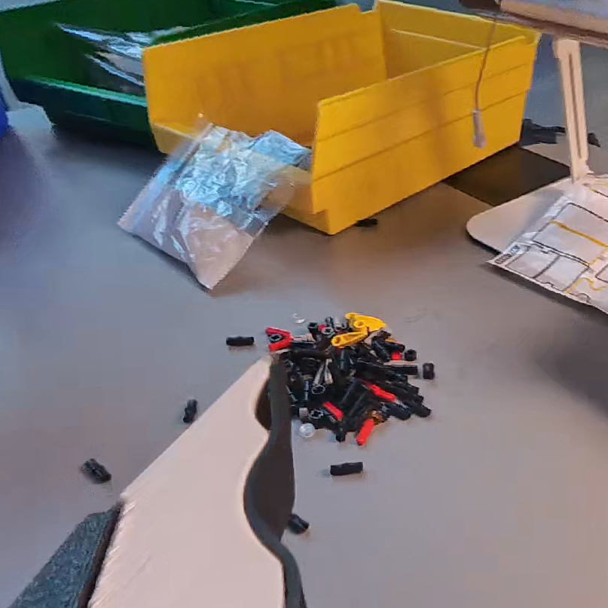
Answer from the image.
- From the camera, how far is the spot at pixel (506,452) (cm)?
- The depth is 29.0 centimeters.
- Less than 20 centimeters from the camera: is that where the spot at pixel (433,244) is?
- no
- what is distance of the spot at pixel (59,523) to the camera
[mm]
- Estimated at 307 millimeters.
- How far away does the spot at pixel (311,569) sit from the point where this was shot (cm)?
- Estimated at 25.7 centimeters.
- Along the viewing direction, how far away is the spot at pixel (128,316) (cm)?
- Close to 45.0 centimeters.
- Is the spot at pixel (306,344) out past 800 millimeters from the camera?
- no
